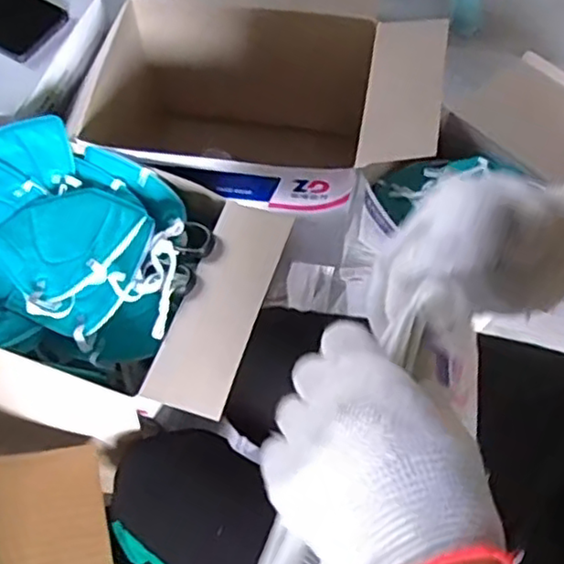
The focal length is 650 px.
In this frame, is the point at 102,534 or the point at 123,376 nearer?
the point at 102,534

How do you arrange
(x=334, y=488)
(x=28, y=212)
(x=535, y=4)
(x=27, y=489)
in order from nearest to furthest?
(x=334, y=488), (x=27, y=489), (x=28, y=212), (x=535, y=4)

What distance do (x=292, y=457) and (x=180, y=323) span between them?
26.7 cm

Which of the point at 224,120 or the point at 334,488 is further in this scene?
the point at 224,120

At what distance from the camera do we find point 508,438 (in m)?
0.41

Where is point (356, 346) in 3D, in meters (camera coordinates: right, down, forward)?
(0.034, 0.030, 0.301)

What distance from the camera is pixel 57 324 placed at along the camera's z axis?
1.836ft

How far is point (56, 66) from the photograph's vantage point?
0.66 metres

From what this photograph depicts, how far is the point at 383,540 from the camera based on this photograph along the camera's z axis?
245mm

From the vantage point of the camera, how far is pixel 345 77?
0.76 meters

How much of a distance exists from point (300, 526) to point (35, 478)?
324 millimetres

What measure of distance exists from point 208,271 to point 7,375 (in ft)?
0.61

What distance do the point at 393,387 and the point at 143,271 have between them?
0.34m

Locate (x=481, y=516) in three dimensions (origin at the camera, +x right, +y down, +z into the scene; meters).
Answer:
(0.077, 0.091, 0.252)

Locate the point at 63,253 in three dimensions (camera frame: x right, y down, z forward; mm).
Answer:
(-192, -25, 570)

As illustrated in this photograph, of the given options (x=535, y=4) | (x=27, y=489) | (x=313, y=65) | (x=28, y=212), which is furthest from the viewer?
(x=535, y=4)

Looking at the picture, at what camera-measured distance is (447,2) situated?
1.36m

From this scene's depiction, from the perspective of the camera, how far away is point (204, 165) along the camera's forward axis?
606 millimetres

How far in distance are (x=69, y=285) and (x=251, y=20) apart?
0.36m

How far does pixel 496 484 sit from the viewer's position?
391 millimetres

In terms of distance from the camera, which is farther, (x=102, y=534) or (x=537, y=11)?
(x=537, y=11)

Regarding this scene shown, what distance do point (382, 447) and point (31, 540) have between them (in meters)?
0.35

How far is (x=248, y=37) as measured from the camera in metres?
0.73
